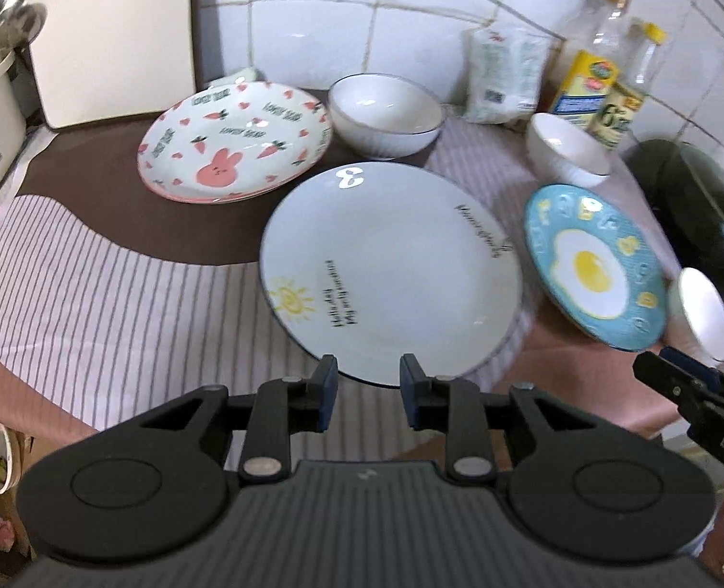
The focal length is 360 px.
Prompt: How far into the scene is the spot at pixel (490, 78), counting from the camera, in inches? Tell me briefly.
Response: The camera sees the spot at pixel (490, 78) at a depth of 14.4 inches.

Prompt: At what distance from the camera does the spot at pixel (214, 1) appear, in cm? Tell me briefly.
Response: The camera is separated from the spot at pixel (214, 1) by 29.0 centimeters.

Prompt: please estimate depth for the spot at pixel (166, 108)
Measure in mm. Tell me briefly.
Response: Measured from the camera, the spot at pixel (166, 108) is 350 millimeters away.

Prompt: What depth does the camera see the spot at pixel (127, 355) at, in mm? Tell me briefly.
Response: The camera sees the spot at pixel (127, 355) at a depth of 222 millimeters.

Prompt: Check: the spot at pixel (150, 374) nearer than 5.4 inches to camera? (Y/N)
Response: N.

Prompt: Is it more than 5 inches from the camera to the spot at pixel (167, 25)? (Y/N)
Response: Y.

